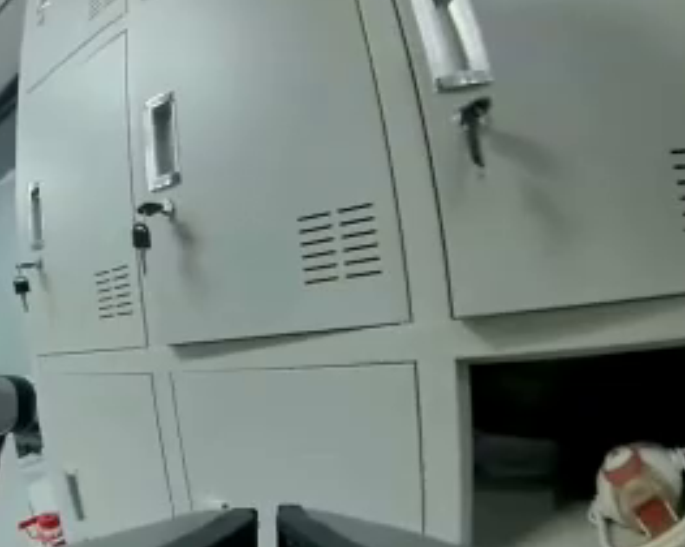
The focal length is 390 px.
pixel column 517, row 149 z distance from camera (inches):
11
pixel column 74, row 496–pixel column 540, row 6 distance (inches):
32
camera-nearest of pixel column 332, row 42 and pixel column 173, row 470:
pixel column 332, row 42
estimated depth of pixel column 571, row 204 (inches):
10
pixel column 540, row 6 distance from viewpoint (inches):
11
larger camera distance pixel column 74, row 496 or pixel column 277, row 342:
pixel column 74, row 496
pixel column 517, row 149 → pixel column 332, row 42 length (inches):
7
